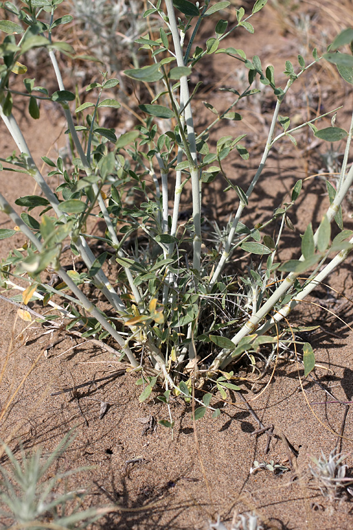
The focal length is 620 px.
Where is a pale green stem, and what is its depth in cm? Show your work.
Location: (95, 186)
Opposite edges: (49, 52), (137, 302)
Span in the image = √((137 − 49)² + (302 − 52)²) = 265 px
Real span ≈ 28.1 cm
Depth = focal length × real span ÷ span in the image = 620 × 28.1 ÷ 265 = 65.7 cm
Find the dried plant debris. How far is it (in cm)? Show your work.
Location: (269, 467)
Opposite edges: (252, 466), (289, 469)
Span in the image = √((289 − 252)² + (469 − 466)²) = 37 px
Real span ≈ 4.1 cm
Depth = focal length × real span ÷ span in the image = 620 × 4.1 ÷ 37 = 68.7 cm
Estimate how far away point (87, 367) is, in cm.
77.2
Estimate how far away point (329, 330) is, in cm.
84.4
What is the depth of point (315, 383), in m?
0.759
